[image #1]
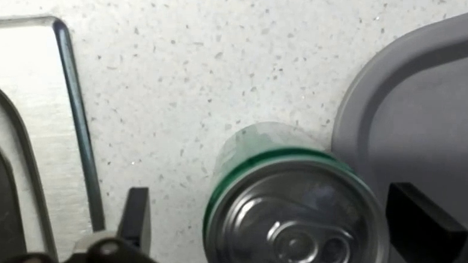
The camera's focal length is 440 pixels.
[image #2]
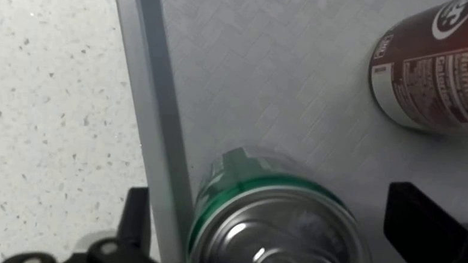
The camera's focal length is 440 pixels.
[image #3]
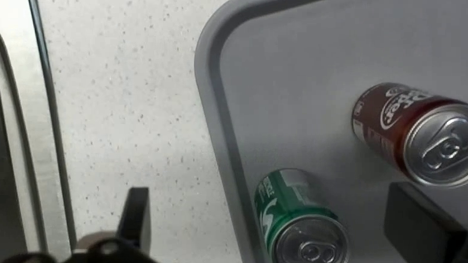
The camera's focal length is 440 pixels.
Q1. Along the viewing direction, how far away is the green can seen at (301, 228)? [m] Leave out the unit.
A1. 0.294

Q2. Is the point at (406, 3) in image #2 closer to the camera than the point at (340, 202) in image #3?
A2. yes

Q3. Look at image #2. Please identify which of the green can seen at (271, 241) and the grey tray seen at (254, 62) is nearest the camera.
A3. green can

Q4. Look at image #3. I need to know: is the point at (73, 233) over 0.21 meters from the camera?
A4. yes

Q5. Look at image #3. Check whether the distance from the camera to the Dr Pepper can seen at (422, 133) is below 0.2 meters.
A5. no

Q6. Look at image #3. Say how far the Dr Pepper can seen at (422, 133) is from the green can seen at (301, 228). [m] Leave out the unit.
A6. 0.095

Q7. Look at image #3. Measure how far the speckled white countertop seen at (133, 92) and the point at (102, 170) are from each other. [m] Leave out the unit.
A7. 0.077

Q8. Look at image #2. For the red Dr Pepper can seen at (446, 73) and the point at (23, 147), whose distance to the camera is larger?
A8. point at (23, 147)

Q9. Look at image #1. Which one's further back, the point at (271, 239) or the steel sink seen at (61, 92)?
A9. steel sink seen at (61, 92)

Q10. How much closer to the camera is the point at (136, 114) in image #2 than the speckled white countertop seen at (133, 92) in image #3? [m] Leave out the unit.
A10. 0.158

